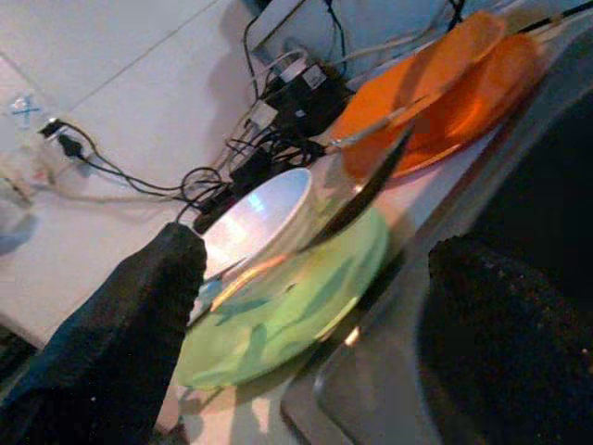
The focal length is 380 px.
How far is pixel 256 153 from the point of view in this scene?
61.5 cm

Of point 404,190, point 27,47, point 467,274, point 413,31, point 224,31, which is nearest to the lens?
point 467,274

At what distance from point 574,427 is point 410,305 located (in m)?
0.182

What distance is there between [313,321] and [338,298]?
2.5cm

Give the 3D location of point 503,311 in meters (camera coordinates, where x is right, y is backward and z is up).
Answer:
(0.041, -0.074, -0.019)

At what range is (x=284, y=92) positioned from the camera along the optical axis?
0.703 metres

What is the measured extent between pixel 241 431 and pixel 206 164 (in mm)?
670

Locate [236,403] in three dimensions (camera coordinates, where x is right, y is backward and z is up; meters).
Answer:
(-0.045, -0.276, -0.140)

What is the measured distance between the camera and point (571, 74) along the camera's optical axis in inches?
12.11

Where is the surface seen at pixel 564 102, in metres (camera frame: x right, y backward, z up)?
(0.210, -0.289, 0.090)

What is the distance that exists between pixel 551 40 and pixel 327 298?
343 millimetres

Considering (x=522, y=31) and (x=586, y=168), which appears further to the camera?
(x=522, y=31)

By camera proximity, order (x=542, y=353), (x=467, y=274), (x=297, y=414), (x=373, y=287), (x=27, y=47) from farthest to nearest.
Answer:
(x=27, y=47)
(x=373, y=287)
(x=297, y=414)
(x=467, y=274)
(x=542, y=353)

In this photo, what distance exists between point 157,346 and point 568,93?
35.2 cm

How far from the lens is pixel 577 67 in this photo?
1.013 ft

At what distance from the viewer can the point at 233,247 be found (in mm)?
391

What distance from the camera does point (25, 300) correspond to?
0.700 metres

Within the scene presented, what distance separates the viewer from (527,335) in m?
0.067

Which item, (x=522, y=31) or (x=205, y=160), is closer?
(x=522, y=31)

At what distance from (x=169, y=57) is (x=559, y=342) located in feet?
2.876

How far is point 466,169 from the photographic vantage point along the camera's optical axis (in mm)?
306

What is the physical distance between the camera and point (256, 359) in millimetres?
288

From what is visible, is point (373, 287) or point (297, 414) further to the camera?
point (373, 287)
